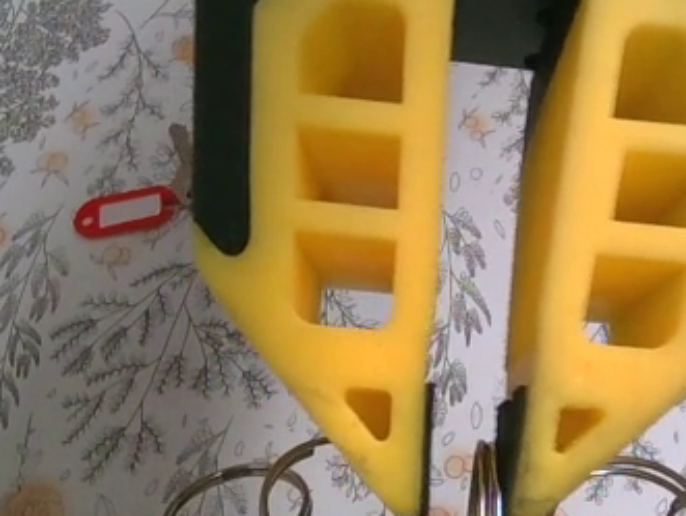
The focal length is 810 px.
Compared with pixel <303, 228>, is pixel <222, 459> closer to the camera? no
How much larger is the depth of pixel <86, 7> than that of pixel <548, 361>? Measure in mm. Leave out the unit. 399
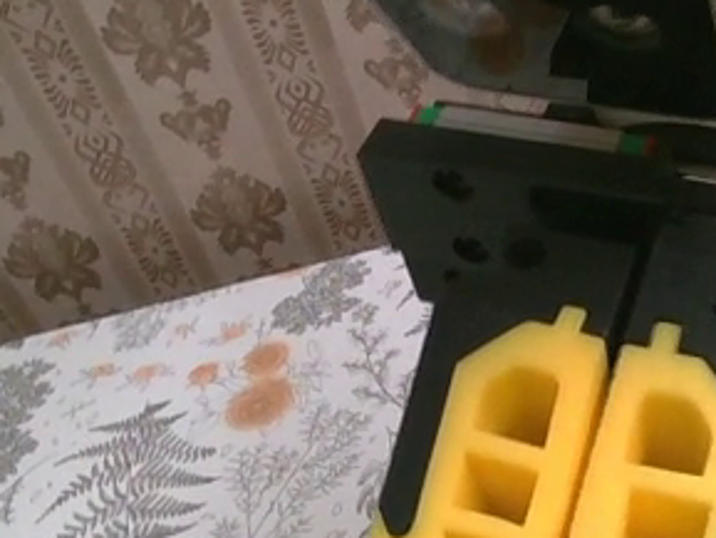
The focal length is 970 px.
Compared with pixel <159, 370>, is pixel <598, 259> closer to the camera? yes
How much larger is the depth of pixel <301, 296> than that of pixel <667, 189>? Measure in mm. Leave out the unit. 514
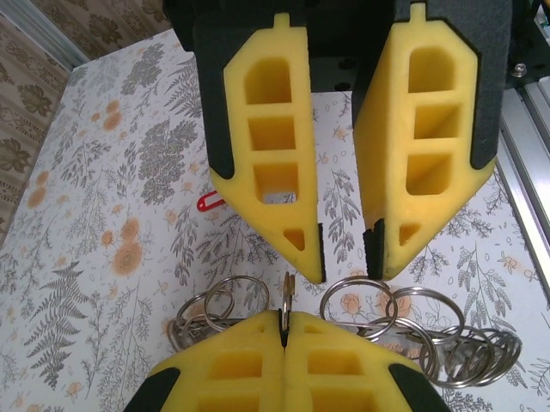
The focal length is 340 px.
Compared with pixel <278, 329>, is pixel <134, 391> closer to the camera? no
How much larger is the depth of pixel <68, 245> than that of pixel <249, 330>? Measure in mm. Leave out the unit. 405
